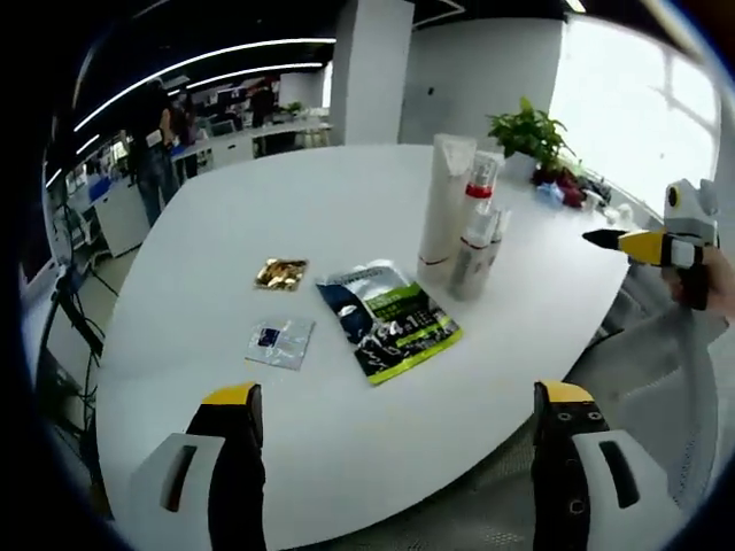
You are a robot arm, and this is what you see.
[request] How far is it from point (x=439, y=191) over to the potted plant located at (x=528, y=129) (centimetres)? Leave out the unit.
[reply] 90.3
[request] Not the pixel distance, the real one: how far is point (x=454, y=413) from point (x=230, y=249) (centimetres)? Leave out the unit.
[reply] 40.2
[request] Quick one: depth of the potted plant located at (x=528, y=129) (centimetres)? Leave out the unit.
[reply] 74.2
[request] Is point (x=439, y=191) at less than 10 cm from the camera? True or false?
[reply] False
